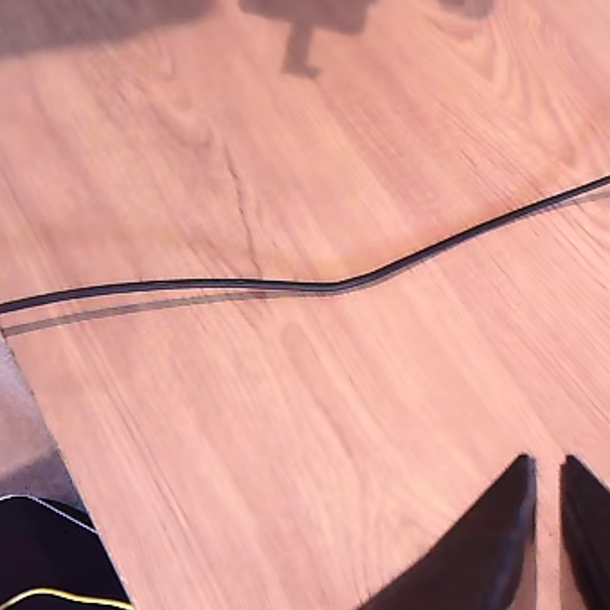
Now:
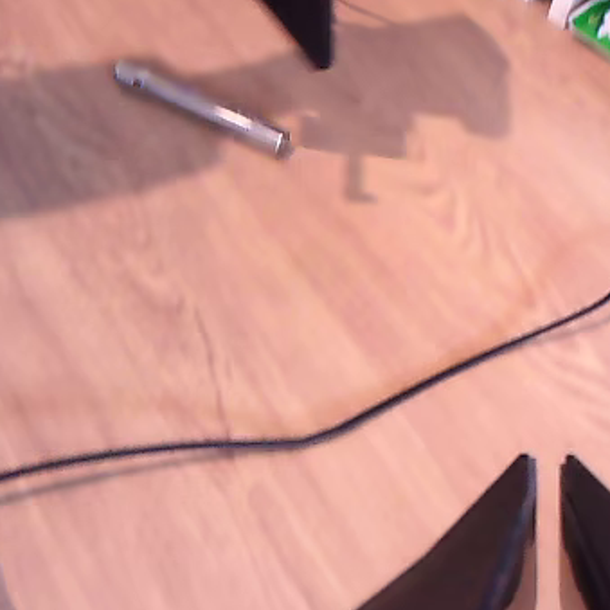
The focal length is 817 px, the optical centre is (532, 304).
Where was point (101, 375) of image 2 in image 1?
[130, 207]
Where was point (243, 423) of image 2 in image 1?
[275, 264]
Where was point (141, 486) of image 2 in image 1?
[173, 320]
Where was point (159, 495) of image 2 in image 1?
[191, 330]
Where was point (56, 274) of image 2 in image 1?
[81, 102]
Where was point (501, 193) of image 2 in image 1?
[543, 42]
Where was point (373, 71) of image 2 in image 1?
out of view
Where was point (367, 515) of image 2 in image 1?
[400, 361]
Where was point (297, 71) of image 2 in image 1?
out of view
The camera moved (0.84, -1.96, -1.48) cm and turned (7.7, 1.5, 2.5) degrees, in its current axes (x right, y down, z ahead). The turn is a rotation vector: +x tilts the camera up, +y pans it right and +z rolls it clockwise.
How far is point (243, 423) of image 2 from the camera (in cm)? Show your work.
Same point in image 1: (275, 264)
Lens distortion: small
Corrected for the turn = (275, 264) rotated by (-7.7, -1.5, -2.5) degrees = (251, 386)
Shift in y = 386 − 423 = -37 px
Pixels from centre = 386 − 304 = 82 px
Depth = (focal length × move down − pixels from centre × move ahead) ÷ shift = (817 × (-1.96) − 82 × (-1.48)) ÷ (-37) = (-1601.32 − (-121.36)) ÷ (-37) = -1479.96 ÷ (-37) = 40.0 cm
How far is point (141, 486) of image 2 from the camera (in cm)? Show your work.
Same point in image 1: (173, 320)
Lens distortion: small
Corrected for the turn = (173, 320) rotated by (-7.7, -1.5, -2.5) degrees = (146, 448)
Shift in y = 448 − 486 = -38 px
Pixels from centre = 448 − 304 = 144 px
Depth = (focal length × move down − pixels from centre × move ahead) ÷ shift = (817 × (-1.96) − 144 × (-1.48)) ÷ (-38) = (-1601.32 − (-213.12)) ÷ (-38) = -1388.2 ÷ (-38) = 36.5 cm
